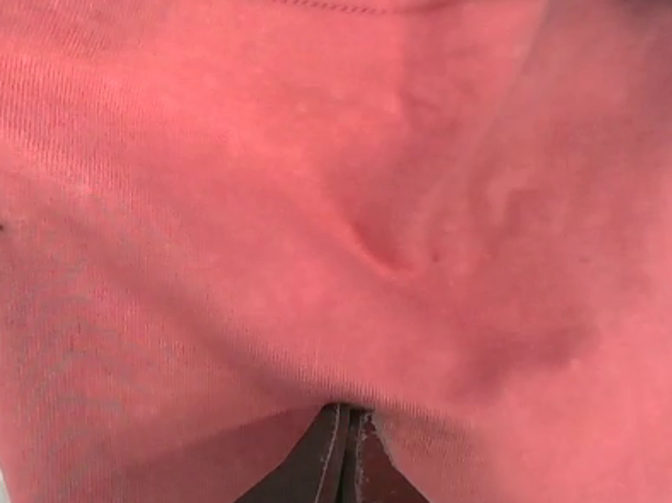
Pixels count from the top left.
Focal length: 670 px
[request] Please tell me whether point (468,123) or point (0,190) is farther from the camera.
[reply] point (468,123)
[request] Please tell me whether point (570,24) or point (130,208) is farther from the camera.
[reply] point (570,24)
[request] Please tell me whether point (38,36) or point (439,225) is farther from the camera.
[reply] point (439,225)
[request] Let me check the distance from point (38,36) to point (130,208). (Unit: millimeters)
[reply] 36 millimeters
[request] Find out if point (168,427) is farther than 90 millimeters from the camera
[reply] yes
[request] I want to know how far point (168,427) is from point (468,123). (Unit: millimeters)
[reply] 100 millimeters
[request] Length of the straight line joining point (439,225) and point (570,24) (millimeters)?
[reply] 63 millimeters
